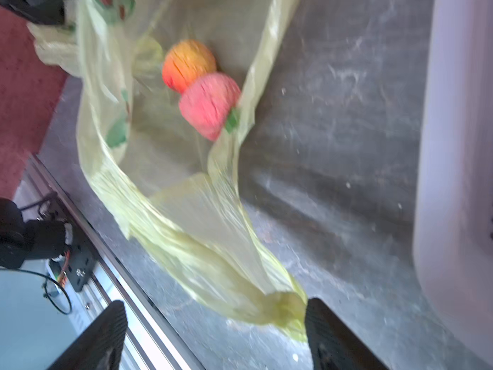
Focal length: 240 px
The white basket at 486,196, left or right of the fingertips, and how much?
right: 187 mm
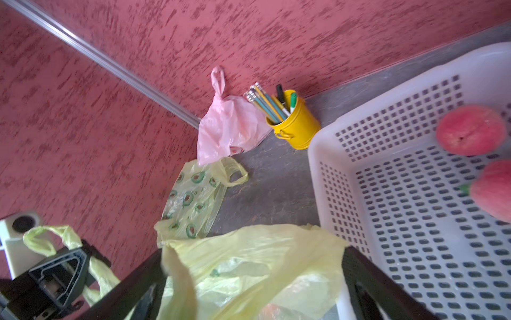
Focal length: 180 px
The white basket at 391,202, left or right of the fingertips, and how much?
right: 230 mm
